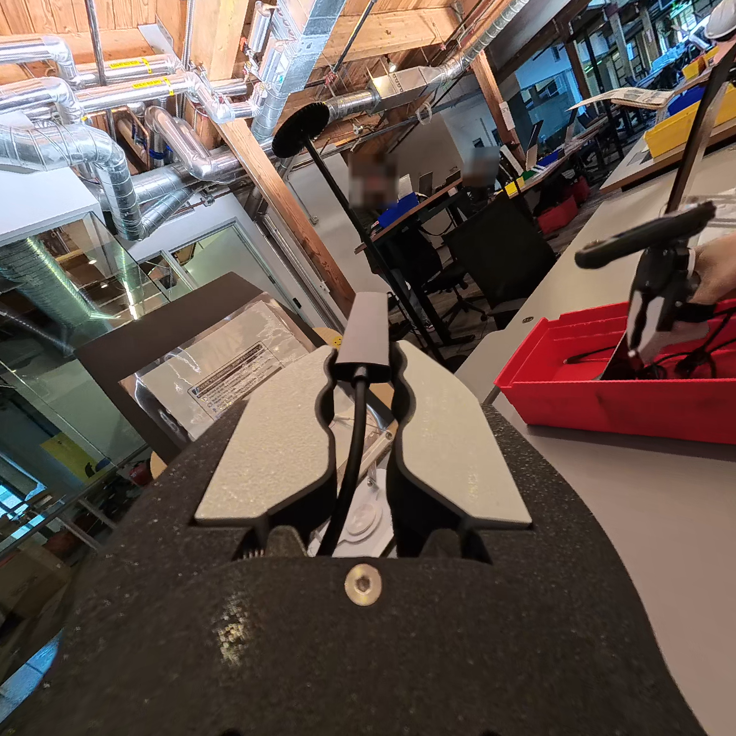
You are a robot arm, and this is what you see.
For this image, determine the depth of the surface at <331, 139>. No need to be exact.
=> about 4.7m
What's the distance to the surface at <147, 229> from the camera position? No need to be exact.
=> about 3.0m
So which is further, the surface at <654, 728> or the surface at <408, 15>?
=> the surface at <408, 15>
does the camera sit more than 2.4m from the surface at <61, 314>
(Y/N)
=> Y
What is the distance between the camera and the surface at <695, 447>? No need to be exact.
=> about 0.4m
